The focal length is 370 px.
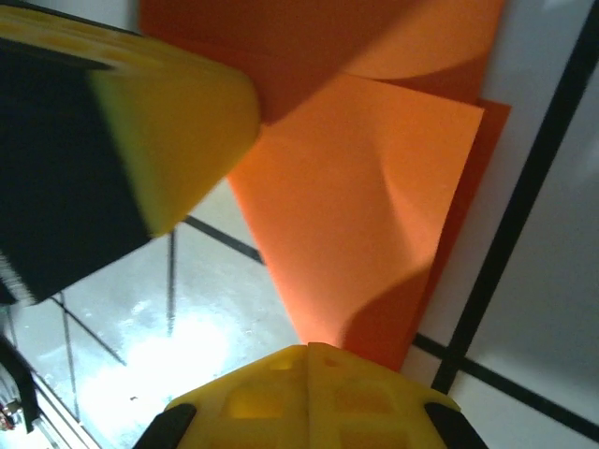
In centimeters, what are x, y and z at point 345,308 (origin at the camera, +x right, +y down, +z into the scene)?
(1.2, 2.1, 9.7)

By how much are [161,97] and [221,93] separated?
0.052 ft

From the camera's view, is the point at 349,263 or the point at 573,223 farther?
the point at 349,263

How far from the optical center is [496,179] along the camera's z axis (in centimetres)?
7.0

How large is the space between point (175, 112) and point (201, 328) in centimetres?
9.3

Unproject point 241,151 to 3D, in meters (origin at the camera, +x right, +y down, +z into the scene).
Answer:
(-0.014, -0.019, 0.092)

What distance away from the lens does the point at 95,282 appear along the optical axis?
0.185 m

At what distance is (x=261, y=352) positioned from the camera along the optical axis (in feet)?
0.406

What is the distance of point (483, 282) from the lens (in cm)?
7.6

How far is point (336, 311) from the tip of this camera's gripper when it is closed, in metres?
0.016

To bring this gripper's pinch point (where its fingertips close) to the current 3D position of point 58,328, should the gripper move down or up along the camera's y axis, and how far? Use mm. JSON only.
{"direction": "down", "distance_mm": 30}

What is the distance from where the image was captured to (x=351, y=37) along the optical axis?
7.8 centimetres

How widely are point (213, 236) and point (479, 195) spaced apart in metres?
0.081

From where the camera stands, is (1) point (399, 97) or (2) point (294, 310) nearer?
(1) point (399, 97)

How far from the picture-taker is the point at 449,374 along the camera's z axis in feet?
0.283

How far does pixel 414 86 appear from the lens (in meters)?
0.074

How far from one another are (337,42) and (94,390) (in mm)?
245

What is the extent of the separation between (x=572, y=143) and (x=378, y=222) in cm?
3.9

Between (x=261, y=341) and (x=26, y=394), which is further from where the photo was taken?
(x=26, y=394)

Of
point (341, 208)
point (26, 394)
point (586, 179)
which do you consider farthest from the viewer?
point (26, 394)

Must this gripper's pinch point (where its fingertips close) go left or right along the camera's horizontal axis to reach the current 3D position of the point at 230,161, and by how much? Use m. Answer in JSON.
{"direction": "left", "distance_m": 0.019}

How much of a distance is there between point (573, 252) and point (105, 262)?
0.305 feet

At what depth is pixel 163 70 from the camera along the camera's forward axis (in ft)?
0.237

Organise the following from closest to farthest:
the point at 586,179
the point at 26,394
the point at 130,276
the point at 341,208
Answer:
1. the point at 586,179
2. the point at 341,208
3. the point at 130,276
4. the point at 26,394

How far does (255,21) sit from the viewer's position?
3.54 inches

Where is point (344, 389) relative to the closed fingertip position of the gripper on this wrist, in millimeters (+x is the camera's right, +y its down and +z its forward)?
(7, -4, -23)

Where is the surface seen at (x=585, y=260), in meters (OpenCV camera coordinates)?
(0.051, 0.006, 0.065)
